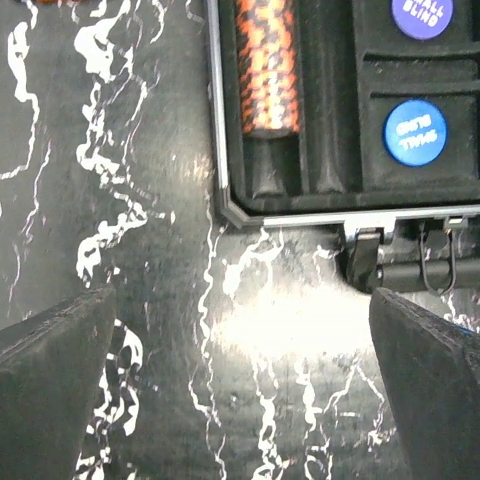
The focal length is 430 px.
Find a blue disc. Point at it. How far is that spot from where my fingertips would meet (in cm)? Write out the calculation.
Where the fingertips would meet: at (240, 295), depth ≈ 14.9 cm
Blue disc: at (415, 125), depth ≈ 32.5 cm
Forward = object depth − fingertip depth = 32.5 − 14.9 = 17.6 cm
Right of the fingertips ≈ 12.9 cm
Down from the fingertips ≈ -10.7 cm
Straight-line distance = √(forward² + right² + down²) = √(17.6² + 12.9² + (-10.7)²) = 24.3 cm
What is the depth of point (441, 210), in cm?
28.7
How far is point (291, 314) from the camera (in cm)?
33.4
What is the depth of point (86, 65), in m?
0.307
